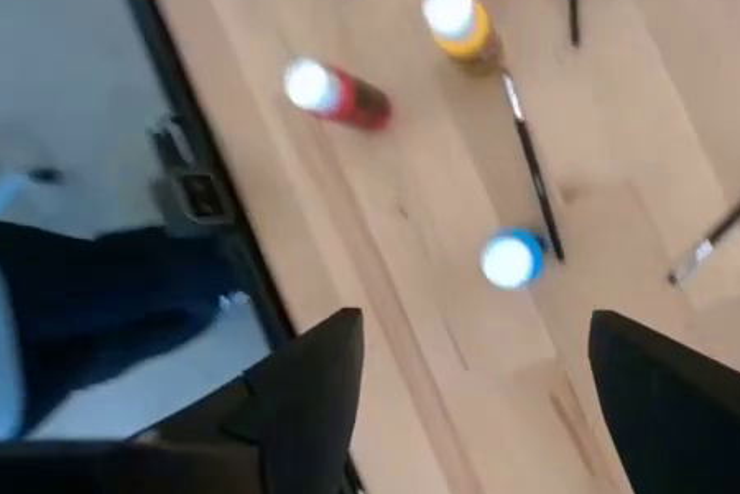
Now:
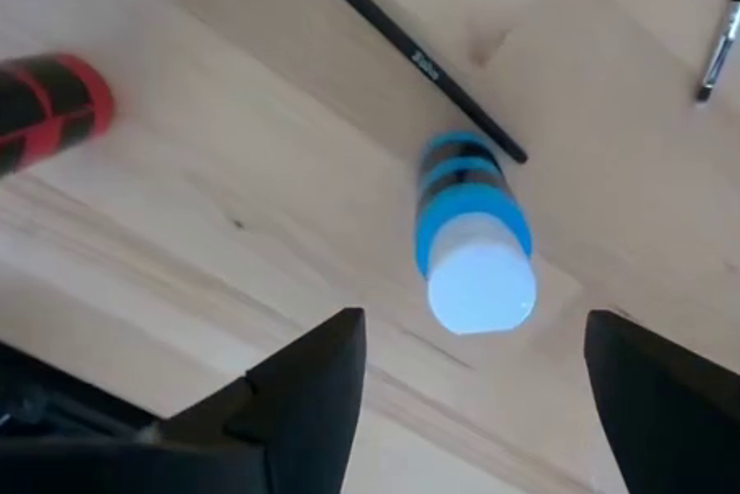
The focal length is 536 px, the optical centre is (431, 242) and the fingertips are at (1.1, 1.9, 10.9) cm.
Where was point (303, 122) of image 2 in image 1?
[465, 181]
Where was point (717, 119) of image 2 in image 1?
[677, 301]
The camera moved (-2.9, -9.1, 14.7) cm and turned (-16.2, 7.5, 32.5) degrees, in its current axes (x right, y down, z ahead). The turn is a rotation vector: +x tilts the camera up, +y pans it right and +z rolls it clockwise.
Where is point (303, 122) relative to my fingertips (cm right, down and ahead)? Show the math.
Same point in image 1: (465, 181)
Lens distortion: small
With the camera's turn undone = (465, 181) rotated by (16.2, -7.5, -32.5) degrees = (312, 36)
Shift in y = 36 - 122 = -86 px
Pixels from centre = 36 - 242 = -206 px
Depth = (focal length * move down - pixels from centre * move ahead) / shift = (536 * (-9.1) - (-206) * 14.7) / (-86) = (-4877.6 - (-3028.2)) / (-86) = -1849.4 / (-86) = 21.5 cm
Right of the camera = (x - centre x) * depth / focal length = (303 - 431) * 21.5 / 536 = -5.1 cm
Down from the camera = (y - centre y) * depth / focal length = (122 - 242) * 21.5 / 536 = -4.8 cm
From the fingertips = (right, down, depth) - fingertips = (-5.1, -4.8, 21.5) - (1.1, 1.9, 10.9) = (-6.2, -6.7, 10.6) cm
Between the fingers? no
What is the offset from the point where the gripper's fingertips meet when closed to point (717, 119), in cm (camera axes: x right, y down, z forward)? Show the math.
Same point in image 1: (677, 301)
Lens distortion: small
With the camera's turn undone = (677, 301) rotated by (16.2, -7.5, -32.5) degrees = (559, 35)
Shift in x = 559 - 717 = -158 px
Pixels from centre = 559 - 431 = 128 px
Depth = (focal length * move right - pixels from centre * move ahead) / shift = (536 * (-2.9) - 128 * 14.7) / (-158) = (-1554.4 - 1881.6) / (-158) = -3436 / (-158) = 21.7 cm
Right of the camera = (x - centre x) * depth / focal length = (717 - 431) * 21.7 / 536 = 11.6 cm
Down from the camera = (y - centre y) * depth / focal length = (119 - 242) * 21.7 / 536 = -5.0 cm
From the fingertips = (right, down, depth) - fingertips = (11.6, -5.0, 21.7) - (1.1, 1.9, 10.9) = (10.5, -6.9, 10.8) cm
Between the fingers? no
